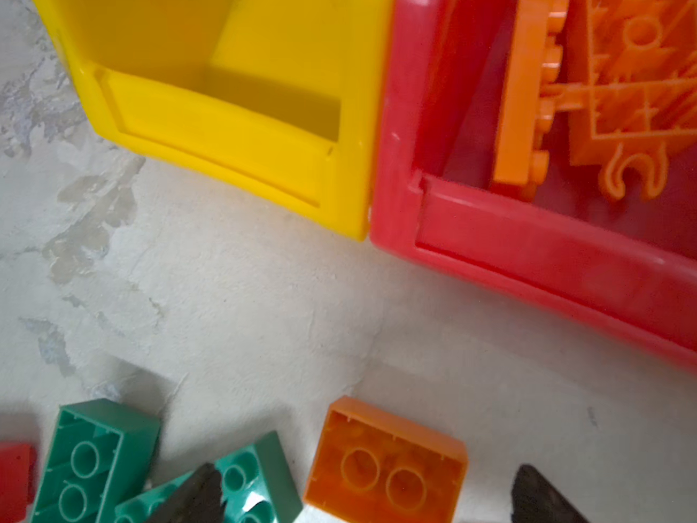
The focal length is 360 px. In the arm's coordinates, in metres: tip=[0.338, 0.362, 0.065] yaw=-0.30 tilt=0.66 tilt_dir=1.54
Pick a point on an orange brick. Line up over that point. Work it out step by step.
Orange brick: pixel (388, 469)
Spot straight below the gripper: (380, 464)
Offset right in the image ≈ 0.003 m
Offset up in the image ≈ -0.001 m
Image right, in the arm's axes = (cos(yaw), sin(yaw)) = (cos(-0.30), sin(-0.30)) = (0.955, -0.296)
Image up, in the arm's axes = (-sin(yaw), cos(yaw)) = (0.296, 0.955)
Move = offset right × image right + offset up × image up = 0.003 × (0.955, -0.296) + (-0.001) × (0.296, 0.955) = (0.003, -0.002) m
Goal = tip + move = (0.338, 0.362) + (0.003, -0.002) = (0.341, 0.360) m
Distance to move = √(0.003² + (-0.002)²) = 0.004 m
Lined up before moving (within 0.02 m)? 0.004 < 0.02, so yes
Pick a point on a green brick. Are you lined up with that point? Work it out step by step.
Green brick: pixel (103, 439)
Spot straight below the gripper: (380, 464)
Offset right in the image ≈ -0.112 m
Offset up in the image ≈ 0.004 m
Image right, in the arm's axes = (cos(yaw), sin(yaw)) = (cos(-0.30), sin(-0.30)) = (0.955, -0.296)
Image up, in the arm's axes = (-sin(yaw), cos(yaw)) = (0.296, 0.955)
Move = offset right × image right + offset up × image up = -0.112 × (0.955, -0.296) + 0.004 × (0.296, 0.955) = (-0.106, 0.037) m
Goal = tip + move = (0.338, 0.362) + (-0.106, 0.037) = (0.232, 0.399) m
Distance to move = √((-0.106)² + 0.037²) = 0.112 m
Lined up (within 0.02 m)? 0.112 ≥ 0.02, so no
